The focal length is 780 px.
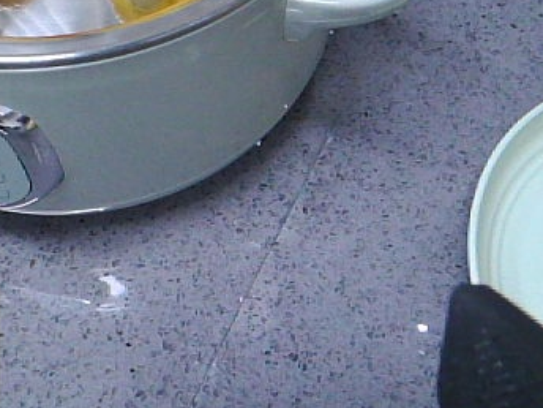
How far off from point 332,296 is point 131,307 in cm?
8.8

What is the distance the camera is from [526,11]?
1.389 ft

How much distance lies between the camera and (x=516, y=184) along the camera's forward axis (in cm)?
36.2

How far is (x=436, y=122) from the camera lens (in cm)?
39.0

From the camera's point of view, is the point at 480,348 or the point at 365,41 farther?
the point at 365,41

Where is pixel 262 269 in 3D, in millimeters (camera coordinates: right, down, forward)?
(-4, 29, 352)

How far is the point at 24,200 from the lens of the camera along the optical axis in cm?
29.0

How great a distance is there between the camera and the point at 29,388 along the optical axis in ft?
1.059

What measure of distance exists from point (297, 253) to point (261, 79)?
0.096 m

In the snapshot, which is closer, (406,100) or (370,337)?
(370,337)

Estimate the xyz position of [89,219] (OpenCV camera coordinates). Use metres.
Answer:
(-0.082, 0.007, 0.352)

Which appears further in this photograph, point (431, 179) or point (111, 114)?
point (431, 179)

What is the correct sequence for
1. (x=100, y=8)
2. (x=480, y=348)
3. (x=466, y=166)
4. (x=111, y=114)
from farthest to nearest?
(x=466, y=166)
(x=100, y=8)
(x=111, y=114)
(x=480, y=348)

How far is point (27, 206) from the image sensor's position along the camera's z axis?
302 millimetres

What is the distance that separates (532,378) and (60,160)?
209mm

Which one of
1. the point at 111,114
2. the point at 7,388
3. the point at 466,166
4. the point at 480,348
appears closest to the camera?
the point at 480,348

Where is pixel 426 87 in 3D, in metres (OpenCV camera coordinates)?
(0.079, -0.059, 0.398)

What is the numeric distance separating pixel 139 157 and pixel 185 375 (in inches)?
3.89

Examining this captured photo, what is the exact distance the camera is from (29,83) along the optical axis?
0.238 meters

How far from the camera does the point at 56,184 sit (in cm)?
28.5

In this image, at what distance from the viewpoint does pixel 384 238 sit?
1.192ft

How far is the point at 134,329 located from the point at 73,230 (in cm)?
5.4

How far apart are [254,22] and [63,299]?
0.508ft
